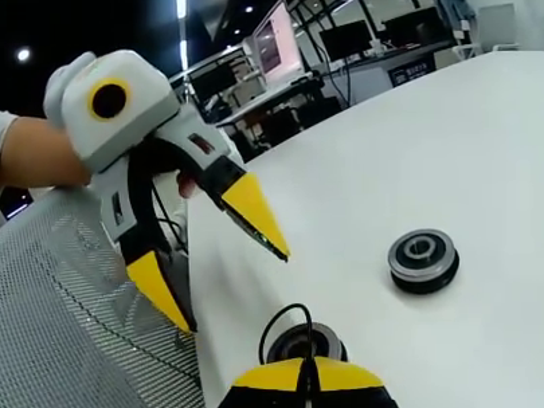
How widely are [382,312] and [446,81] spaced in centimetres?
64.6

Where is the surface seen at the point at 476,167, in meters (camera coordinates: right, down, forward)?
(0.191, -0.039, 0.218)

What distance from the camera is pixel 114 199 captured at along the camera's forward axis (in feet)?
0.542

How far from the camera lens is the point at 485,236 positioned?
14.9 cm

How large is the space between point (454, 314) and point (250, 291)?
0.158 metres

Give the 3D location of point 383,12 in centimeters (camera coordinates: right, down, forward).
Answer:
(140.8, -262.5, 299.6)

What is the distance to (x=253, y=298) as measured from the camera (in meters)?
0.219

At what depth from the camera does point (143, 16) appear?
2.839 meters

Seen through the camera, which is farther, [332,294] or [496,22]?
[496,22]

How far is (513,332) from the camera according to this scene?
0.089 m

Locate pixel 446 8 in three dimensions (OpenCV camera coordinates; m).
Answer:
(1.282, -1.565, 1.508)

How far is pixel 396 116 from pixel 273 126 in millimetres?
3008

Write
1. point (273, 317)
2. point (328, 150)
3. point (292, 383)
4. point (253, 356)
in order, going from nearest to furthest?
point (292, 383)
point (253, 356)
point (273, 317)
point (328, 150)

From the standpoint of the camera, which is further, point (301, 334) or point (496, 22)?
point (496, 22)

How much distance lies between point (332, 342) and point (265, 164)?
45.6 centimetres

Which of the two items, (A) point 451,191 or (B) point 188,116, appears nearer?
(B) point 188,116

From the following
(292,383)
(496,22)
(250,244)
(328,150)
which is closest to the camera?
(292,383)

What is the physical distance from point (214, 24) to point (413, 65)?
5.283 ft

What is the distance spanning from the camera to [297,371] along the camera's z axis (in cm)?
8.6

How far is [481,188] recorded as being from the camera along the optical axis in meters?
0.190

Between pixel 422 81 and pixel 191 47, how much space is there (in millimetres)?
4608

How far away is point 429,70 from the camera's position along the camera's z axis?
180.0 cm

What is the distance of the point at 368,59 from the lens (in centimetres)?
206.2
